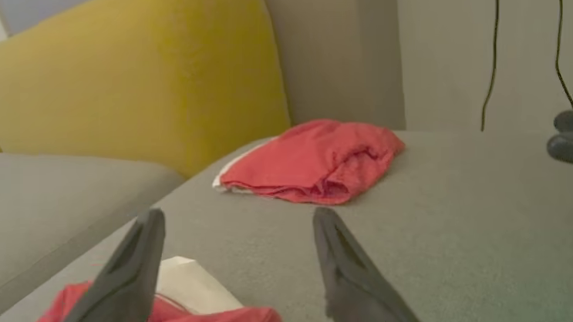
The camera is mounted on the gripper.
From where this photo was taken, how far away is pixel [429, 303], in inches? Maybe 9.9 in.
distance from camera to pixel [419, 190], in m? It's 0.384 m away.
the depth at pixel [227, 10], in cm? I'd say 73.5 cm.
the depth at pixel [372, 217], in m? Depth: 0.347 m.
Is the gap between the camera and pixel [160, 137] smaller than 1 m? yes
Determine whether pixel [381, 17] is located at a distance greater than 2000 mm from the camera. no
